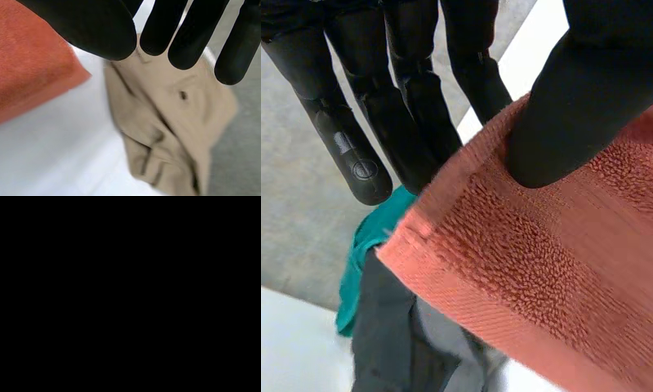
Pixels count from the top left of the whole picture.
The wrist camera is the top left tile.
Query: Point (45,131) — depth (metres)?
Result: The camera is 0.300 m from point (45,131).
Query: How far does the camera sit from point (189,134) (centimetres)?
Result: Maybe 34.6 cm.
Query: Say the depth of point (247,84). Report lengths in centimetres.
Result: It's 70.3 cm away.
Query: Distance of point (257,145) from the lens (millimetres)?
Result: I'd say 785 mm.
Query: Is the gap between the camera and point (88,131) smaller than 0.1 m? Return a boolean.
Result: false
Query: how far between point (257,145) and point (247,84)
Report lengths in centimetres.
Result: I'd say 21.0 cm.
